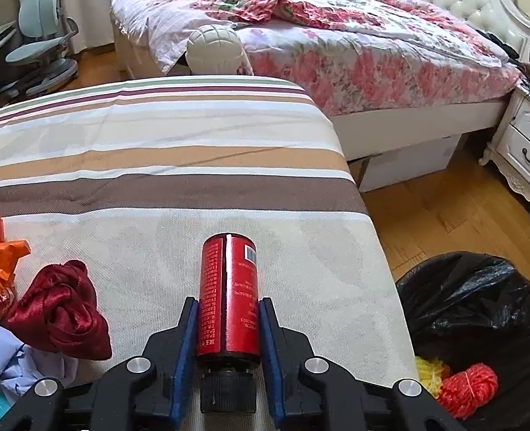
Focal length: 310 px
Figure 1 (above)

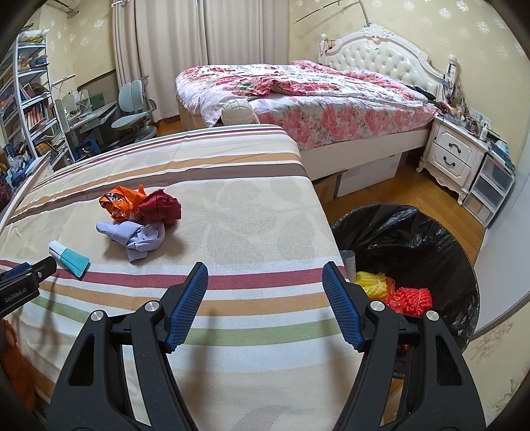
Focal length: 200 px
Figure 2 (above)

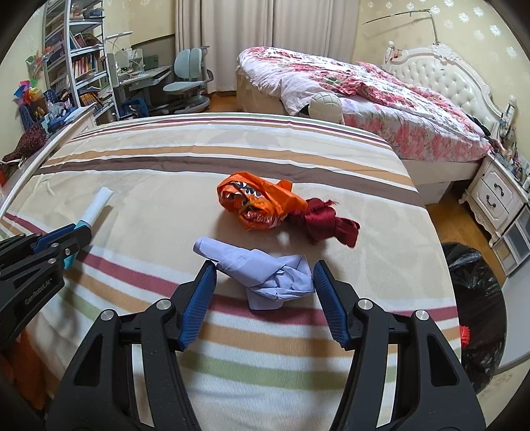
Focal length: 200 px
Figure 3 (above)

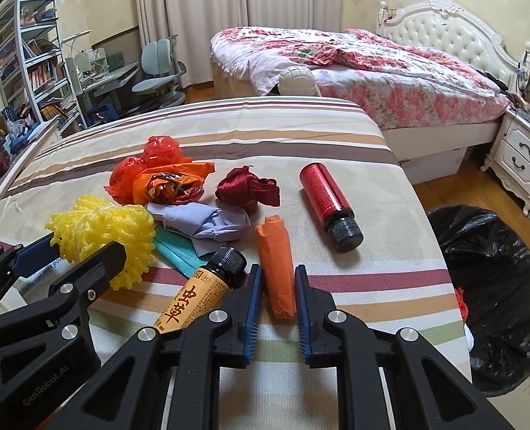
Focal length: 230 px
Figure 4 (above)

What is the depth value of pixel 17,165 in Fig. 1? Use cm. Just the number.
17.8

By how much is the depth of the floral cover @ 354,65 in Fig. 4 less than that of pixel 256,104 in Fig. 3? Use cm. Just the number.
68.8

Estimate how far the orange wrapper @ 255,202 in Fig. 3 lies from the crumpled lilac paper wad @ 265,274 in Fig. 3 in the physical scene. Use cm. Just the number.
4.8

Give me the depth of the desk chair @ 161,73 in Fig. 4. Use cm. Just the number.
192.6

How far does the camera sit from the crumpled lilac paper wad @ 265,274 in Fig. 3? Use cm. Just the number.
10.9

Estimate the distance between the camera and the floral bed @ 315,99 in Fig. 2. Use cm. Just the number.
64.6

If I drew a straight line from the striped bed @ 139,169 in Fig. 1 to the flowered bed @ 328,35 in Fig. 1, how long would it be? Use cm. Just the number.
56.0

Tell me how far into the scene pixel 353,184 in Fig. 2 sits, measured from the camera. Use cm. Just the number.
114.7

